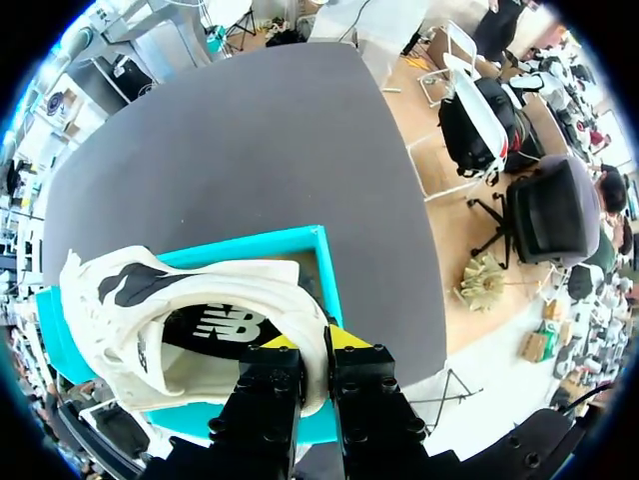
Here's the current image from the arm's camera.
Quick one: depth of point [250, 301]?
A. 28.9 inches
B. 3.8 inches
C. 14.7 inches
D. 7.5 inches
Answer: B. 3.8 inches
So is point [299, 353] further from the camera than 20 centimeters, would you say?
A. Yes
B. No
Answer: B. No
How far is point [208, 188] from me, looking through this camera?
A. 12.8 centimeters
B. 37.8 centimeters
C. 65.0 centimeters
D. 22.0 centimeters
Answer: B. 37.8 centimeters
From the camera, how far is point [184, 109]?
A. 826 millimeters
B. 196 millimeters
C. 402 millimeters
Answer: C. 402 millimeters
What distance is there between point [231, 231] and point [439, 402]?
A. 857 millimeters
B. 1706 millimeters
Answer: B. 1706 millimeters
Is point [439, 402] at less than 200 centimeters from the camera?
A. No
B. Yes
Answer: B. Yes
